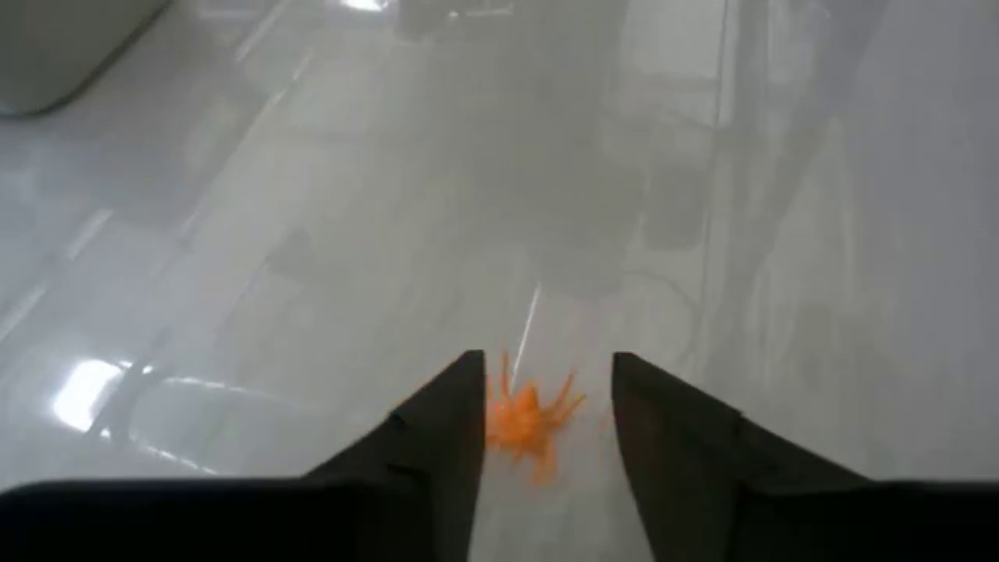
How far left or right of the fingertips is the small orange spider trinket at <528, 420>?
left 4 mm
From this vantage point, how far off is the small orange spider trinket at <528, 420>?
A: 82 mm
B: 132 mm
B
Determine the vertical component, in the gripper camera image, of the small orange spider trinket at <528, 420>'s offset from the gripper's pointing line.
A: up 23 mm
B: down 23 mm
B
